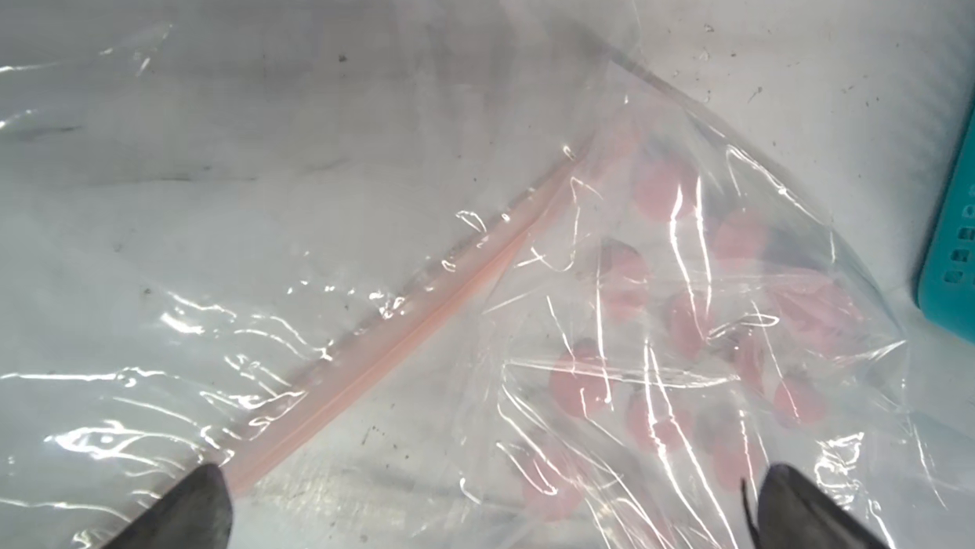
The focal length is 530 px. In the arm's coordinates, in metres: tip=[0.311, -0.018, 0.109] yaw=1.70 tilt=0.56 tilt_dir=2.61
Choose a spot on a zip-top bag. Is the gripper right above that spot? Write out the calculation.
Zip-top bag: pixel (331, 139)
Going straight down, the gripper lands at: (407, 345)
Gap right in the picture ≈ -0.024 m
Gap up in the picture ≈ 0.065 m
Picture right, in the arm's axes = (cos(yaw), sin(yaw)) = (cos(1.70), sin(1.70)) = (-0.129, 0.992)
Picture up, in the arm's axes = (-sin(yaw), cos(yaw)) = (-0.992, -0.129)
Move = gap right · picture right + gap up · picture up = -0.024 · (-0.129, 0.992) + 0.065 · (-0.992, -0.129) = (-0.061, -0.032) m
Goal = tip + move = (0.311, -0.018) + (-0.061, -0.032) = (0.250, -0.050) m
Length of the move = √((-0.061)² + (-0.032)²) = 0.069 m
Lined up (within 0.02 m)? 0.069 ≥ 0.02, so no
